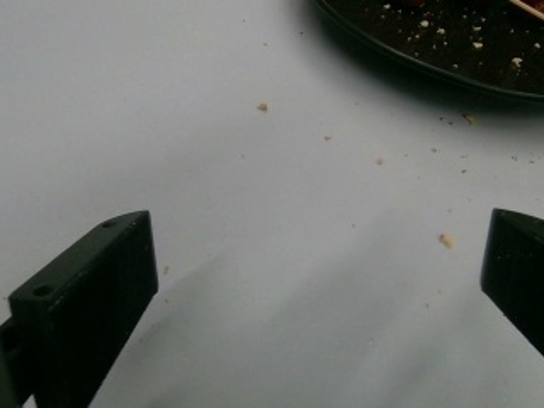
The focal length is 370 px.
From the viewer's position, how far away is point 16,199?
5.04 inches

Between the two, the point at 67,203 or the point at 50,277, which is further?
the point at 67,203

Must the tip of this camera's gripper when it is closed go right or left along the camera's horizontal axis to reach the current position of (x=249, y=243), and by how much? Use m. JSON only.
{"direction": "left", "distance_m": 0.021}

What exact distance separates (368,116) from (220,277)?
0.326ft

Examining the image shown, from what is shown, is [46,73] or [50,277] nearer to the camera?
[50,277]

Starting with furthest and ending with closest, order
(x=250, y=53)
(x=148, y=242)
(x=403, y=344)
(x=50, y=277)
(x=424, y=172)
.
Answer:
(x=250, y=53)
(x=424, y=172)
(x=403, y=344)
(x=148, y=242)
(x=50, y=277)

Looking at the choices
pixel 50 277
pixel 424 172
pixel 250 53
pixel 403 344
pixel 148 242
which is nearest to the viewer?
pixel 50 277

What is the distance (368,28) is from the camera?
172mm

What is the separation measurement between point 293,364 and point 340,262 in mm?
37

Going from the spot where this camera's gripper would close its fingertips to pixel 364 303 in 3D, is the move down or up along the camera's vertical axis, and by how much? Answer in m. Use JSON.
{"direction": "down", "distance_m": 0.025}

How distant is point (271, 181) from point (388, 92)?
0.081 metres

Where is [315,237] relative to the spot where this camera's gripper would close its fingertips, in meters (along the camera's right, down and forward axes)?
(0.002, 0.005, 0.017)

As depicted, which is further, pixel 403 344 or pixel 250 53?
pixel 250 53

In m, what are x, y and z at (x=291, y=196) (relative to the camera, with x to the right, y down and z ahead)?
(0.007, -0.003, 0.138)

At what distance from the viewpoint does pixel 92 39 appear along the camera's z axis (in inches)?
7.09

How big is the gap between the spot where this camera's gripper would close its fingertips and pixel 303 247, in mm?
17

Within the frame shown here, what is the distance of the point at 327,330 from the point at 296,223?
0.038 meters

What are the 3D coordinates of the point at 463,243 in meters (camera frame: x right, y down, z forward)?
(0.070, 0.015, 0.133)

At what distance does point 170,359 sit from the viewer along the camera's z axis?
10.4cm

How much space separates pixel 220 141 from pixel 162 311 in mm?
71

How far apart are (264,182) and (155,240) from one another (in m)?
0.045

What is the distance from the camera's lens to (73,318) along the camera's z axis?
2.39 inches

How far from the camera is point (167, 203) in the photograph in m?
0.133

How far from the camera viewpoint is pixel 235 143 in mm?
150

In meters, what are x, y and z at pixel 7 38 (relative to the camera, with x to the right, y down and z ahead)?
(-0.126, -0.079, 0.176)

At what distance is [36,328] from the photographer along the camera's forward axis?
0.056 meters

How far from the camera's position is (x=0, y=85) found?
15.8 cm
